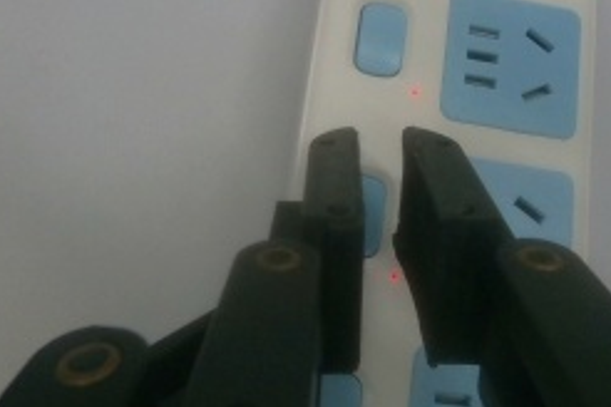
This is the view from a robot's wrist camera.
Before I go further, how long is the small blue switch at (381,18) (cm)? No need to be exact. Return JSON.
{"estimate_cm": 2}
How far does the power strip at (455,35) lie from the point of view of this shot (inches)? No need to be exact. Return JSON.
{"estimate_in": 5}
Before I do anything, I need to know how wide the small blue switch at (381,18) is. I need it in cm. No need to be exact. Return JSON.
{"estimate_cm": 1}
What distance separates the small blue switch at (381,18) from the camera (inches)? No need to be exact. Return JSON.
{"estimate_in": 5}
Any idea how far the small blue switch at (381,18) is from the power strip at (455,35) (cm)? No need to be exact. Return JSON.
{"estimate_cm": 2}
